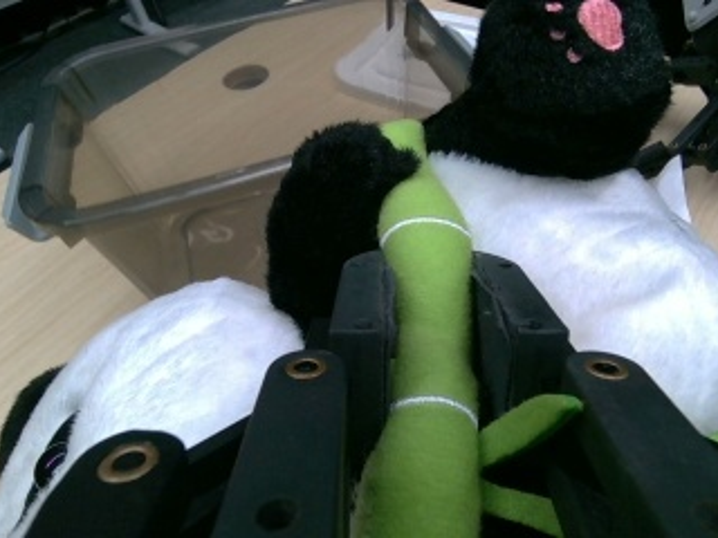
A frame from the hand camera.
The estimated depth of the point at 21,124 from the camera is 1646 millimetres.
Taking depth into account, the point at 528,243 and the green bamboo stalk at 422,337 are 45 millimetres apart.
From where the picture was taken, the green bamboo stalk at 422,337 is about 91 millimetres away.
